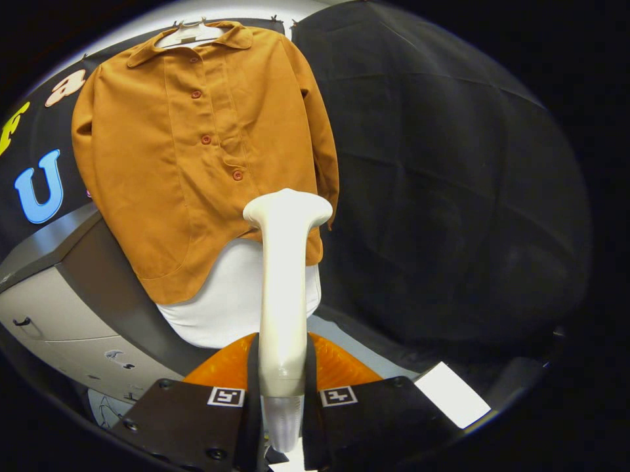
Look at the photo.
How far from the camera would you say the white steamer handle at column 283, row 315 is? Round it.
About 12 cm
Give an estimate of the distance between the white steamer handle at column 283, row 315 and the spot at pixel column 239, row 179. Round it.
About 27 cm
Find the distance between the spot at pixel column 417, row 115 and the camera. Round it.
About 47 cm
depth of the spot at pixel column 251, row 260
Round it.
About 36 cm
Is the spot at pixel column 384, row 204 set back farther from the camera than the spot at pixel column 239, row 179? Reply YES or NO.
YES
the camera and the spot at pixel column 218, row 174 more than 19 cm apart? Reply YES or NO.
YES
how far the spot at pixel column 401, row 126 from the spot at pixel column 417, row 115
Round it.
About 7 cm
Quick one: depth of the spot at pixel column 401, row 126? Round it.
About 53 cm
